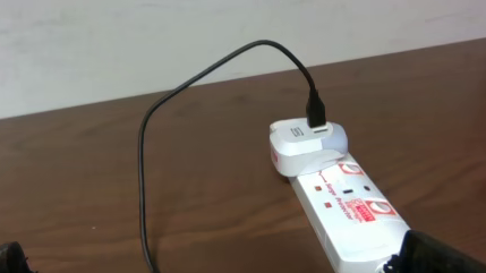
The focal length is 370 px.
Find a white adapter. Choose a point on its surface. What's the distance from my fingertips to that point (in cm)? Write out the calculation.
Where the fingertips would meet: at (203, 272), depth ≈ 9.5 cm
White adapter: at (306, 148), depth ≈ 33.0 cm
Ahead = object depth − fingertip depth = 33.0 − 9.5 = 23.5 cm
Right of the fingertips ≈ 9.2 cm
Down from the fingertips ≈ -2.5 cm
Straight-line distance = √(ahead² + right² + down²) = √(23.5² + 9.2² + (-2.5)²) = 25.4 cm
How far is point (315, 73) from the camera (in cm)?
59.0
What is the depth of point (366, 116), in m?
0.455
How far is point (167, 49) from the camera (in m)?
0.585
